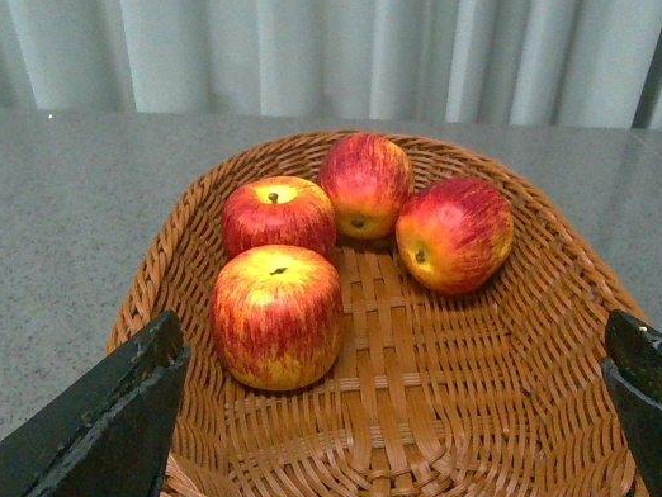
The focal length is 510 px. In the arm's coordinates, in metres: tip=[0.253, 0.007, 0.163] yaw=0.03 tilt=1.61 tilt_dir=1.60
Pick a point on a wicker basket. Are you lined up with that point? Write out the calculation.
Wicker basket: pixel (530, 406)
Going straight down, the gripper lands: below the image
Error right in the image ≈ 0.091 m
Error up in the image ≈ 0.097 m
Image right, in the arm's axes = (cos(yaw), sin(yaw)) = (cos(0.03), sin(0.03)) = (1.000, 0.030)
Image up, in the arm's axes = (-sin(yaw), cos(yaw)) = (-0.030, 1.000)
Move = error right · image right + error up · image up = 0.091 · (1.000, 0.030) + 0.097 · (-0.030, 1.000) = (0.088, 0.100) m
Goal = tip + move = (0.253, 0.007) + (0.088, 0.100) = (0.341, 0.107) m
Distance to move = √(0.088² + 0.100²) = 0.133 m
Lined up (within 0.02 m)? 0.133 ≥ 0.02, so no
